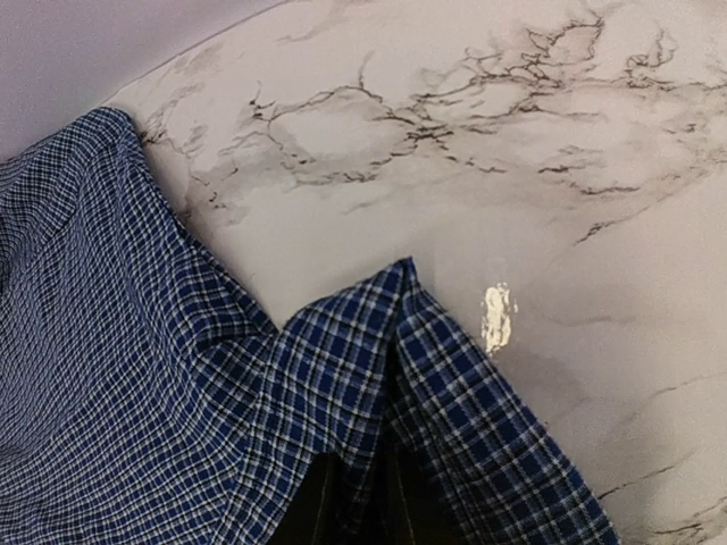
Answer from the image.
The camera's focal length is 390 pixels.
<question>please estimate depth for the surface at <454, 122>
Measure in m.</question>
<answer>Roughly 0.116 m.</answer>
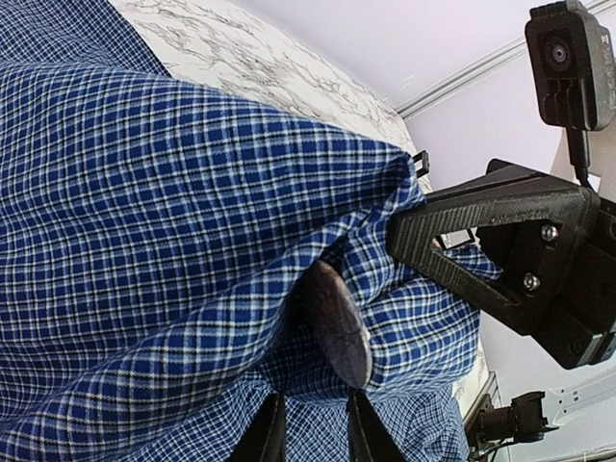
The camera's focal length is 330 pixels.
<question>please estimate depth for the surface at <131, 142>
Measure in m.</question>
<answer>Roughly 0.092 m.</answer>
